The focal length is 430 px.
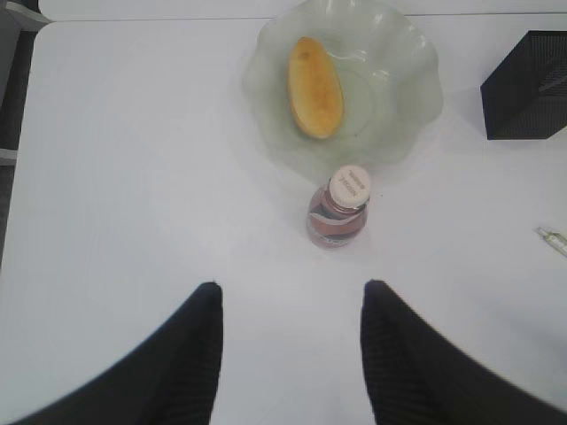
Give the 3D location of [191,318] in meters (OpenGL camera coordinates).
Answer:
(-0.020, -0.026, -0.096)

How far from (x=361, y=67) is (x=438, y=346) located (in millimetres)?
497

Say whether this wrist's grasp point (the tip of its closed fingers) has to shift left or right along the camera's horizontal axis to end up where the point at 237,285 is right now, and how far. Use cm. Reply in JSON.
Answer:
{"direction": "left", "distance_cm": 5.3}

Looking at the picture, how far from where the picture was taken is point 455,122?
1.719ft

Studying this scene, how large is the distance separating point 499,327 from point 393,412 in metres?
0.43

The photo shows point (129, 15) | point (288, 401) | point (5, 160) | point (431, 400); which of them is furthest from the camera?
point (5, 160)

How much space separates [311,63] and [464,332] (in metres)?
0.33

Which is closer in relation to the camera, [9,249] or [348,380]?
[348,380]

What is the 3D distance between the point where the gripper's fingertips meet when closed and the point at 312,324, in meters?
0.36

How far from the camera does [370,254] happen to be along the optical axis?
483 millimetres

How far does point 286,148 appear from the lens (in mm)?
474

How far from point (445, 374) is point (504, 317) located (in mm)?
452

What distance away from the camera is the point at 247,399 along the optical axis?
17.59 inches

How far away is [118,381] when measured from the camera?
74 millimetres

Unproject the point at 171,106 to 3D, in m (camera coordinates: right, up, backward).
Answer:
(-0.137, 0.111, -0.532)

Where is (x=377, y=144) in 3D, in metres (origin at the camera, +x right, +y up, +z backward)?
(0.108, 0.061, -0.502)

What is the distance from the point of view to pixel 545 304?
1.536 ft

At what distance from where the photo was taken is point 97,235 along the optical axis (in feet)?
1.62

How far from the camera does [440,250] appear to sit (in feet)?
1.59

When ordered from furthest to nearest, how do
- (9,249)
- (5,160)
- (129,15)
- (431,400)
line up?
1. (5,160)
2. (129,15)
3. (9,249)
4. (431,400)

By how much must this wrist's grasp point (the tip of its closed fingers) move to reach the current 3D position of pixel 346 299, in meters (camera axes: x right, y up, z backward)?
(0.065, -0.079, -0.350)

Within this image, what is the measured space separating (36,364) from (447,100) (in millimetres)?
547

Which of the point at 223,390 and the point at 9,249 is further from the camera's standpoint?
the point at 9,249

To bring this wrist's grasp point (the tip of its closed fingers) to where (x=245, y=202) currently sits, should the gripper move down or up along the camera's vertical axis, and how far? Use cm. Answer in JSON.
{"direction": "up", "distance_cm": 2.6}

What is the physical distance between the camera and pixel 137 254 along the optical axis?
487 mm

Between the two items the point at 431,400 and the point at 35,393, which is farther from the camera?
the point at 35,393

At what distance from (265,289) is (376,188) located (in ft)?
0.56
